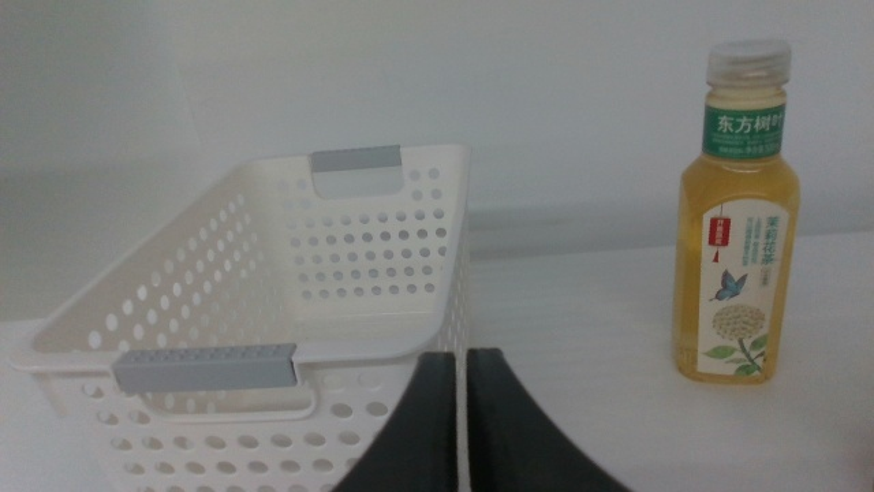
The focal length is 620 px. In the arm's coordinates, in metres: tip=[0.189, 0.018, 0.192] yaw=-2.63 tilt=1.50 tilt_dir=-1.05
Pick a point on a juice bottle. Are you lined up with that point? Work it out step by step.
Juice bottle: pixel (739, 212)
Where the gripper would land if it went straight down: below the image
Offset right in the image ≈ 0.156 m
Offset up in the image ≈ 0.216 m
Image right, in the arm's axes = (cos(yaw), sin(yaw)) = (cos(-2.63), sin(-2.63)) = (-0.872, -0.490)
Image up, in the arm's axes = (-sin(yaw), cos(yaw)) = (0.490, -0.872)
Move = offset right × image right + offset up × image up = 0.156 × (-0.872, -0.490) + 0.216 × (0.490, -0.872) = (-0.030, -0.265) m
Goal = tip + move = (0.189, 0.018) + (-0.030, -0.265) = (0.159, -0.247) m
Distance to move = √((-0.030)² + (-0.265)²) = 0.267 m
Lined up (within 0.02 m)? 0.267 ≥ 0.02, so no
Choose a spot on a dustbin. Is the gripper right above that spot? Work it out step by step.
Dustbin: pixel (273, 315)
Where the gripper would land if it went straight down: below the image
Offset right in the image ≈ -0.151 m
Offset up in the image ≈ 0.329 m
Image right, in the arm's axes = (cos(yaw), sin(yaw)) = (cos(-2.63), sin(-2.63)) = (-0.872, -0.490)
Image up, in the arm's axes = (-sin(yaw), cos(yaw)) = (0.490, -0.872)
Move = offset right × image right + offset up × image up = -0.151 × (-0.872, -0.490) + 0.329 × (0.490, -0.872) = (0.293, -0.213) m
Goal = tip + move = (0.189, 0.018) + (0.293, -0.213) = (0.482, -0.195) m
Distance to move = √(0.293² + (-0.213)²) = 0.362 m
Lined up (within 0.02 m)? 0.362 ≥ 0.02, so no
